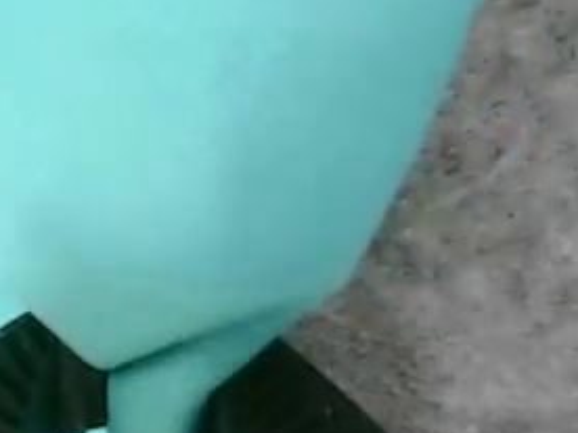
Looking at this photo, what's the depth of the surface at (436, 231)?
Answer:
Looks like 16.2 centimetres.
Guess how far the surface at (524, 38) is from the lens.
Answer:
14.8 centimetres or so.
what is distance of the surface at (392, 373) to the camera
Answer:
It's about 17.5 centimetres away.
